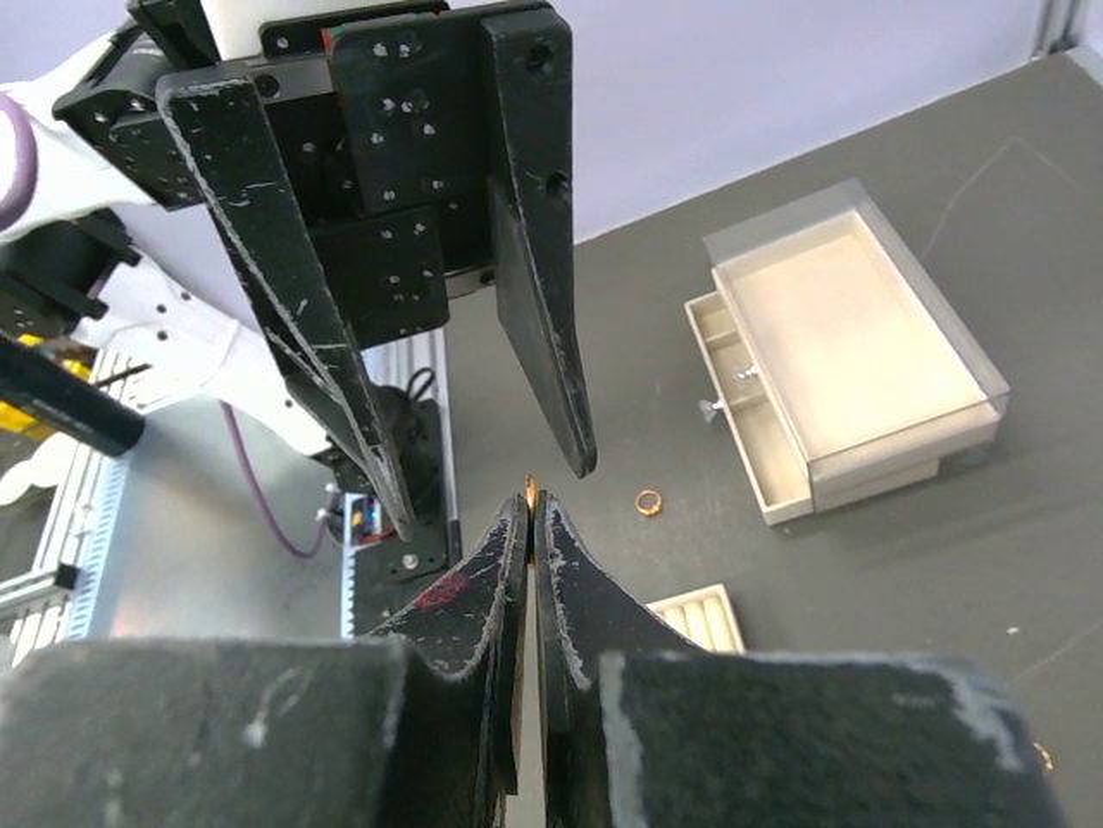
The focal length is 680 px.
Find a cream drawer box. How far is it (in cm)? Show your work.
Position in the image: (852, 378)
Opposite edges: (783, 207), (900, 486)
Apparent span = √((900 - 783)² + (486 - 207)²) = 303 px
True span ≈ 25.1 cm
Distance from the camera = focal length · true span / apparent span = 680 · 25.1 / 303 = 56.3 cm
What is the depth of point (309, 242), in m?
0.170
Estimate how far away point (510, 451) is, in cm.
67.8
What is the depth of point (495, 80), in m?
0.170
